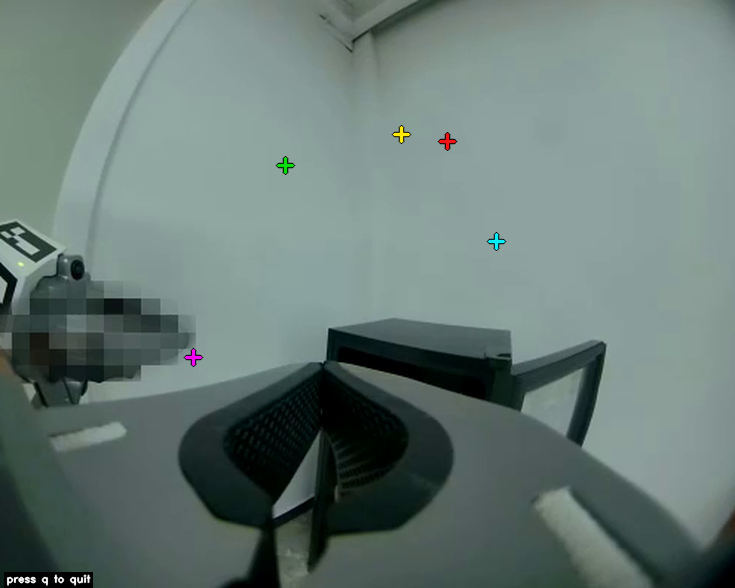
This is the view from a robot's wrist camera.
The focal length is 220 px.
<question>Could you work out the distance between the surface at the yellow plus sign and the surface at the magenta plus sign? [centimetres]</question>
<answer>110.7</answer>
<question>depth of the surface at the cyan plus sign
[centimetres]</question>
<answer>66.6</answer>
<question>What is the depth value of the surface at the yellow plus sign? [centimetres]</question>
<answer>81.8</answer>
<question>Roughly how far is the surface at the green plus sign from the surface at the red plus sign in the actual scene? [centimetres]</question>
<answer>61.1</answer>
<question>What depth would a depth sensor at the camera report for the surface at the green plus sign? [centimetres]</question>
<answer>65.4</answer>
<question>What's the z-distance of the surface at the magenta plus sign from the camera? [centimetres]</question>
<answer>48.7</answer>
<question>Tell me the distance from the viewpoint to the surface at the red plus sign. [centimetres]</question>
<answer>72.2</answer>
